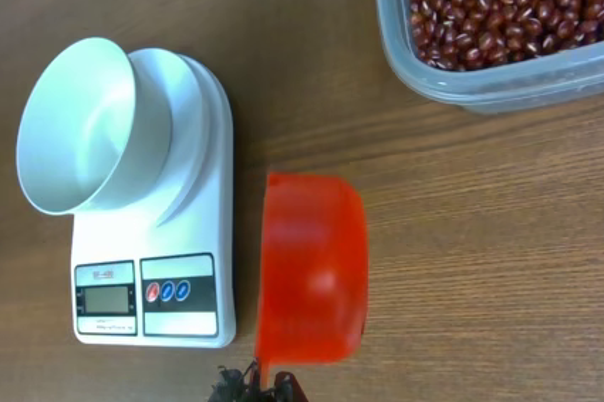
Would the scale seen at [142, 188] get closer to the centre if the camera's view shifted left? Answer: Yes.
Would the test x < width / 2 evaluate to true for the scale seen at [142, 188]? Answer: Yes.
In a per-half count of items, which half's total, left or right, does the display seen at [104, 297] add to? Answer: Left.
If a robot cleared objects in order of distance from the camera, nearest first, would the display seen at [104, 297] be cleared before the scoop seen at [313, 306]? Answer: No.
